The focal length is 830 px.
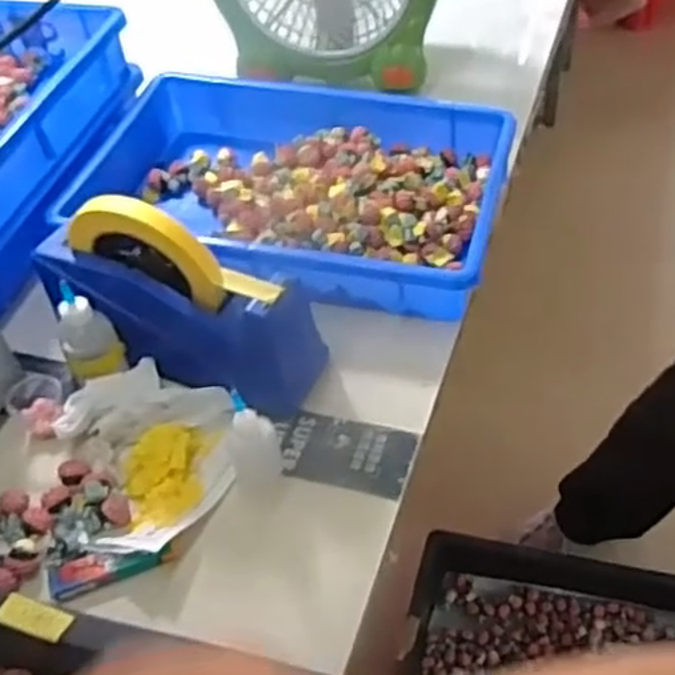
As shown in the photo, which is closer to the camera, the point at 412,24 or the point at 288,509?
the point at 288,509

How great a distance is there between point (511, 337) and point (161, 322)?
1.752 metres

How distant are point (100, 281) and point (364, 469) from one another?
237 millimetres

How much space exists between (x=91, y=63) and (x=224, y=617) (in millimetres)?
535

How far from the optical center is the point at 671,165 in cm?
206.8

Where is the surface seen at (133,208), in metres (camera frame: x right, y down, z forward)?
(-0.138, -0.089, 0.611)

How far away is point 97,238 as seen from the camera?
63.0 cm

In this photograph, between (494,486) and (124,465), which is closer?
(124,465)

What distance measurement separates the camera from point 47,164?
768 mm

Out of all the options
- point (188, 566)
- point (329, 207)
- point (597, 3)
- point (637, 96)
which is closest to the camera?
point (188, 566)

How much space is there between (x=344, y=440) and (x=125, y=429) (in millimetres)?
159

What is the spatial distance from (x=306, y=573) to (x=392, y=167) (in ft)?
1.319

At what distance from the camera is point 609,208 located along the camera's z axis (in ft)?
7.012

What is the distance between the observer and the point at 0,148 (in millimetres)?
724

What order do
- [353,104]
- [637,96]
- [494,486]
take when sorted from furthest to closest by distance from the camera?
[494,486]
[637,96]
[353,104]

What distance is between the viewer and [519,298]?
7.455 feet

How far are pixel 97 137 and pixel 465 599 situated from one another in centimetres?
75.6

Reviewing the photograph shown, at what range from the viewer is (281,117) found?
893mm

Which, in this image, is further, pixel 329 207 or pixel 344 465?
pixel 329 207

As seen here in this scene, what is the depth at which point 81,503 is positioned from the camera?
23.71 inches

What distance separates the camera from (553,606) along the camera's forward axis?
1119 millimetres

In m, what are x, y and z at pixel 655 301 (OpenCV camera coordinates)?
(0.830, -0.093, 2.065)

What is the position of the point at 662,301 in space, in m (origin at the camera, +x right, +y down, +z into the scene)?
(0.845, -0.093, 2.056)
